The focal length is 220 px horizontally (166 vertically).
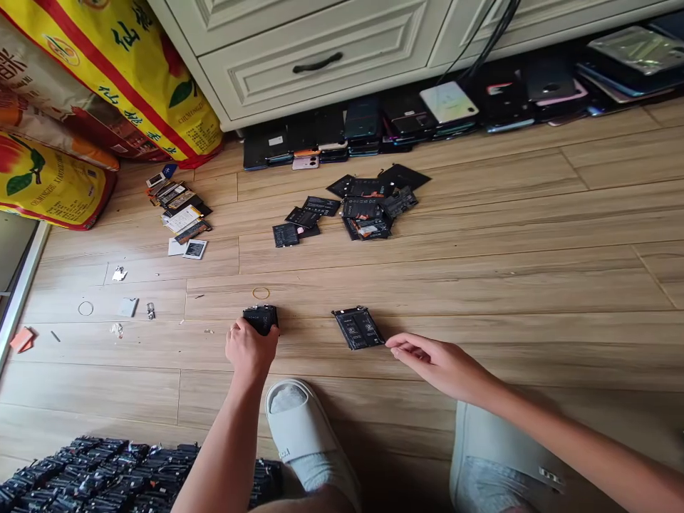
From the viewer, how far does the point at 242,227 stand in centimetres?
57.3

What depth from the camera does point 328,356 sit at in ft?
1.621

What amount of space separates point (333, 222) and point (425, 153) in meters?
0.317

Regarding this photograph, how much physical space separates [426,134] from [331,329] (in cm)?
64.2

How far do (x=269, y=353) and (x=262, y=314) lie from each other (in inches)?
4.23

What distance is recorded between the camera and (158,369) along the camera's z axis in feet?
1.463

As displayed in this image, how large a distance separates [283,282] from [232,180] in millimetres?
462

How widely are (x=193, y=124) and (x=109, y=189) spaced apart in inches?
18.86

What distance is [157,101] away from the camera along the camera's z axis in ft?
1.346

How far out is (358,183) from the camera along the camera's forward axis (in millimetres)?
579

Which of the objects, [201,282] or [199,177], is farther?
[199,177]

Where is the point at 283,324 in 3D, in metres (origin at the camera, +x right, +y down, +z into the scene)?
(-0.133, 0.210, 0.507)

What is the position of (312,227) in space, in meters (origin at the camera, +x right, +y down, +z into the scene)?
(-0.074, -0.097, 0.575)

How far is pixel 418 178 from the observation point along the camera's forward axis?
637mm

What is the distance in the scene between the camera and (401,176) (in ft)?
2.082

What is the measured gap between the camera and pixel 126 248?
1.774 feet

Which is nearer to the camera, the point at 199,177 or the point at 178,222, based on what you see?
the point at 178,222

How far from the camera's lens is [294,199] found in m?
0.607

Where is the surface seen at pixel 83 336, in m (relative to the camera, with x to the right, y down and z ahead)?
(-0.766, 0.331, 0.455)

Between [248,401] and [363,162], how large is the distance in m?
0.733

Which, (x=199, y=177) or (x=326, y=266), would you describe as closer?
(x=326, y=266)
